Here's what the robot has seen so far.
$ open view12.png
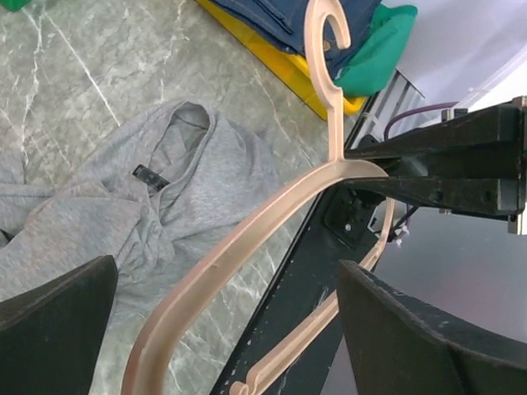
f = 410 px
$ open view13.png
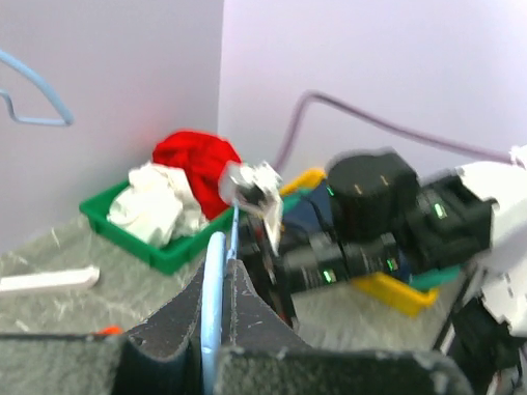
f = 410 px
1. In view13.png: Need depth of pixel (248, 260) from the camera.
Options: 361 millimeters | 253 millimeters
361 millimeters
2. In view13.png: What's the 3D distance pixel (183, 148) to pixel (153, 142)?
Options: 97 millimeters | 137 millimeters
137 millimeters
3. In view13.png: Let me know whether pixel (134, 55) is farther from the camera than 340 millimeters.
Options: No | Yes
Yes
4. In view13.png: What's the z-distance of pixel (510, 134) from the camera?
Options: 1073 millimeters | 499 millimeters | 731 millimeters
731 millimeters
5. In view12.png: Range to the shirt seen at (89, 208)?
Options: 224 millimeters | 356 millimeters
356 millimeters
